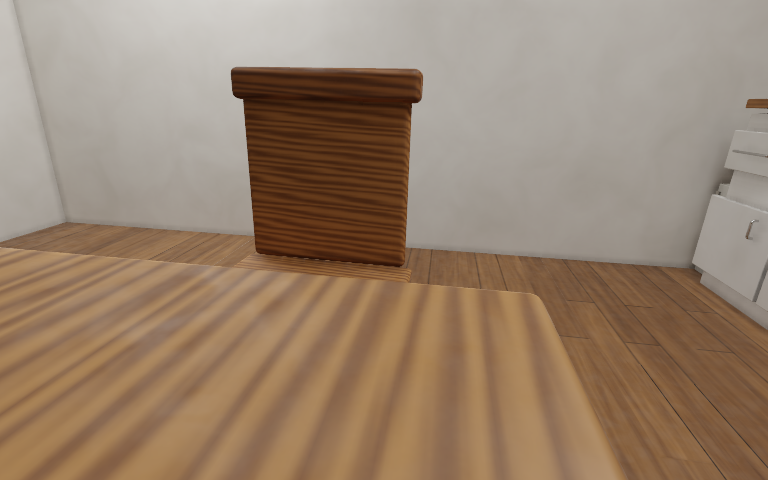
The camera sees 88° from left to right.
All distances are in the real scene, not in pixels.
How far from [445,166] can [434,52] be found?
0.615 m

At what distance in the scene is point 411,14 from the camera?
2.116 m

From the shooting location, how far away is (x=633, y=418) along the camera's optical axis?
3.858 ft

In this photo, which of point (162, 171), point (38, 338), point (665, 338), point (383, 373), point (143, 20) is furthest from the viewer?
point (162, 171)

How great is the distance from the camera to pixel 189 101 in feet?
8.028

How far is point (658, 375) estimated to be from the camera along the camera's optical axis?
1.370m

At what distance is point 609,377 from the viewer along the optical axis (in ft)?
4.439

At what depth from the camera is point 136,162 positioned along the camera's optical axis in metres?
2.631

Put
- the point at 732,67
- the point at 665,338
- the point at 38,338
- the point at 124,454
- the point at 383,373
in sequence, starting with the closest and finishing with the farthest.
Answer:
the point at 124,454, the point at 383,373, the point at 38,338, the point at 665,338, the point at 732,67

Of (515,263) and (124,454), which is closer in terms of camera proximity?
(124,454)

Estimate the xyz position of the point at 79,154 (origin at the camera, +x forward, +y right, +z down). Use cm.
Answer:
(267.6, -203.8, -57.2)

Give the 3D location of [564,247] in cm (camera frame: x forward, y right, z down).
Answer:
(238.3, 107.6, 4.5)

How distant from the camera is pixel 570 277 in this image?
2147 mm

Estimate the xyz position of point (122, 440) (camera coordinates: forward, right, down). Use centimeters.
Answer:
(16.9, -11.1, 8.5)

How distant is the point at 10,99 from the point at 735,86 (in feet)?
13.334

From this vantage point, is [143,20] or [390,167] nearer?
[390,167]

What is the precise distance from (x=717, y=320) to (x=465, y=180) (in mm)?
1344

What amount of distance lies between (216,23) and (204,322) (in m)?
2.537

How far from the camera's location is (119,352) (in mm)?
227

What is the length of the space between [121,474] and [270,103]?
883 millimetres

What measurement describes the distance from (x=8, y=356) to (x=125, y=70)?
9.308 feet

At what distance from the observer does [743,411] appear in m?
1.215

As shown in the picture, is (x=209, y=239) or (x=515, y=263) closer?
(x=515, y=263)
